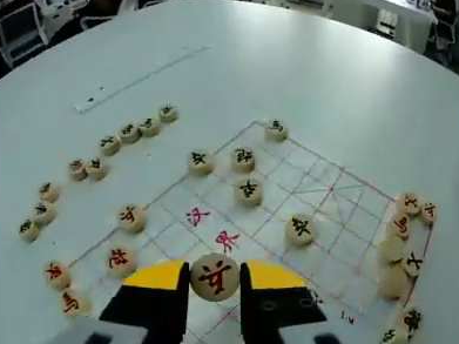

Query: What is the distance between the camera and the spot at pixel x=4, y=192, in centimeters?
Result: 23 cm
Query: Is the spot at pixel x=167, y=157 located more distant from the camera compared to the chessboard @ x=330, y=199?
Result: yes
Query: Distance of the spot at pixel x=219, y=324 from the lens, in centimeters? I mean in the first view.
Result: 16 cm
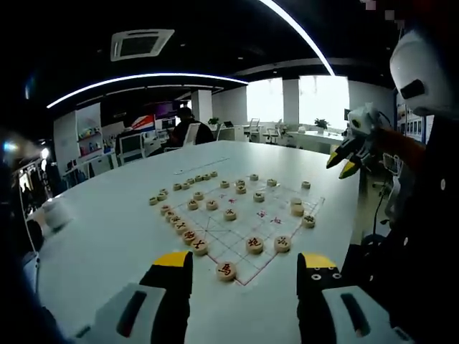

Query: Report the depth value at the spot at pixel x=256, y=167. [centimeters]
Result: 58 cm
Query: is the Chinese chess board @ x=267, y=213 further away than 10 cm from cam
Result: yes
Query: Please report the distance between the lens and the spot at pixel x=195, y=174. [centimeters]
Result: 54 cm
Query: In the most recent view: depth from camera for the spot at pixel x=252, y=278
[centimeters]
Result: 17 cm
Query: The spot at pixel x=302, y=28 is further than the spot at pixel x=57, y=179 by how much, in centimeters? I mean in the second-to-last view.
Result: 30 cm
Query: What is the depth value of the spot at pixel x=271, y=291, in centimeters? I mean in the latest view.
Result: 15 cm
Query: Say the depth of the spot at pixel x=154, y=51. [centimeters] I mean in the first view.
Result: 47 cm
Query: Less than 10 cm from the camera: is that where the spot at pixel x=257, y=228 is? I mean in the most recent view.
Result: no
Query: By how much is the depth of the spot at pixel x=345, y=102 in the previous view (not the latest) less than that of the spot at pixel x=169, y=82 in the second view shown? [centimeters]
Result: 350 cm
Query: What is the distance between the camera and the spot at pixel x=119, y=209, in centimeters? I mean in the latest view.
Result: 31 cm
